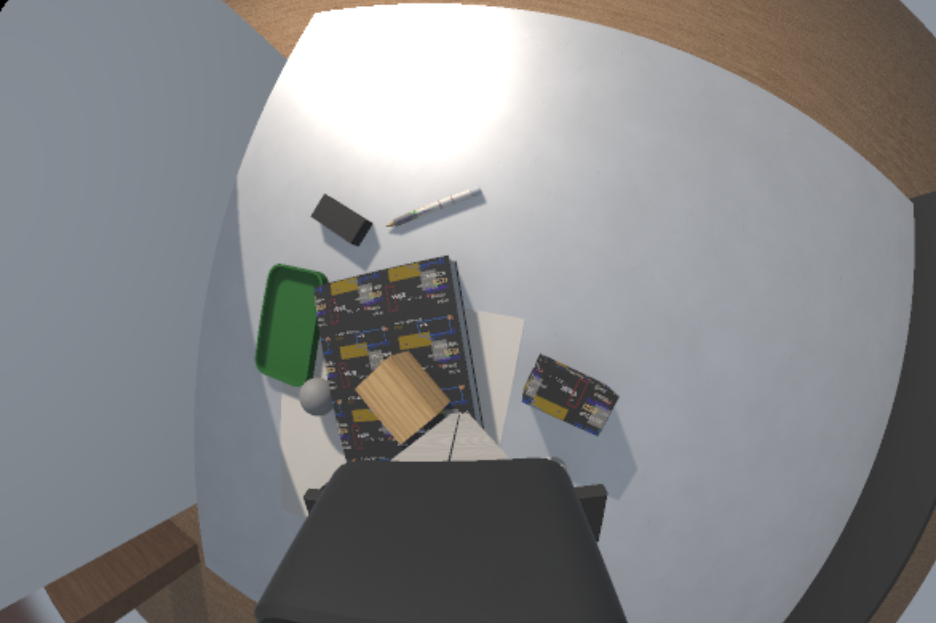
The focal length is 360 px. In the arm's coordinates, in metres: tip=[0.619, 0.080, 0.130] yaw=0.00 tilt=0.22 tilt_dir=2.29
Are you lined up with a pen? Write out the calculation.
Pen: pixel (435, 206)
Where the gripper would land: (497, 370)
Error right in the picture: about -0.056 m
Error up in the picture: about 0.170 m
Picture right, in the arm's axes = (cos(yaw), sin(yaw)) = (cos(0.00), sin(0.00)) = (1.000, 0.000)
Picture up, in the arm's axes = (-sin(yaw), cos(yaw)) = (0.000, 1.000)
Move = error right * picture right + error up * picture up = -0.056 * (1.000, 0.000) + 0.170 * (0.000, 1.000) = (-0.056, 0.170) m
Target = tip + move = (0.619, 0.080) + (-0.056, 0.170) = (0.563, 0.250) m
Length of the move = sqrt((-0.056)^2 + 0.170^2) = 0.179 m
Lined up (within 0.02 m)? 0.179 >= 0.02, so no
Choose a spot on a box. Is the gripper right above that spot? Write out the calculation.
Box: pixel (569, 395)
Where the gripper would land: (497, 370)
Error right in the picture: about 0.067 m
Error up in the picture: about -0.014 m
Picture right, in the arm's axes = (cos(yaw), sin(yaw)) = (cos(0.00), sin(0.00)) = (1.000, 0.000)
Picture up, in the arm's axes = (-sin(yaw), cos(yaw)) = (0.000, 1.000)
Move = error right * picture right + error up * picture up = 0.067 * (1.000, 0.000) + (-0.014) * (0.000, 1.000) = (0.067, -0.014) m
Target = tip + move = (0.619, 0.080) + (0.067, -0.014) = (0.686, 0.066) m
Length of the move = sqrt(0.067^2 + (-0.014)^2) = 0.068 m
Lined up (within 0.02 m)? 0.068 >= 0.02, so no
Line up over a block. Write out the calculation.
Block: pixel (403, 395)
Where the gripper would land: (497, 370)
Error right in the picture: about -0.069 m
Error up in the picture: about -0.007 m
Picture right, in the arm's axes = (cos(yaw), sin(yaw)) = (cos(0.00), sin(0.00)) = (1.000, 0.000)
Picture up, in the arm's axes = (-sin(yaw), cos(yaw)) = (0.000, 1.000)
Move = error right * picture right + error up * picture up = -0.069 * (1.000, 0.000) + (-0.007) * (0.000, 1.000) = (-0.069, -0.007) m
Target = tip + move = (0.619, 0.080) + (-0.069, -0.007) = (0.550, 0.073) m
Length of the move = sqrt((-0.069)^2 + (-0.007)^2) = 0.069 m
Already lined up (within 0.02 m)? 0.069 >= 0.02, so no
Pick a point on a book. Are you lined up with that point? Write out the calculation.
Book: pixel (387, 328)
Where the gripper would land: (497, 370)
Error right in the picture: about -0.100 m
Error up in the picture: about 0.047 m
Picture right, in the arm's axes = (cos(yaw), sin(yaw)) = (cos(0.00), sin(0.00)) = (1.000, 0.000)
Picture up, in the arm's axes = (-sin(yaw), cos(yaw)) = (0.000, 1.000)
Move = error right * picture right + error up * picture up = -0.100 * (1.000, 0.000) + 0.047 * (0.000, 1.000) = (-0.100, 0.047) m
Target = tip + move = (0.619, 0.080) + (-0.100, 0.047) = (0.519, 0.127) m
Length of the move = sqrt((-0.100)^2 + 0.047^2) = 0.110 m
Lined up (within 0.02 m)? 0.110 >= 0.02, so no
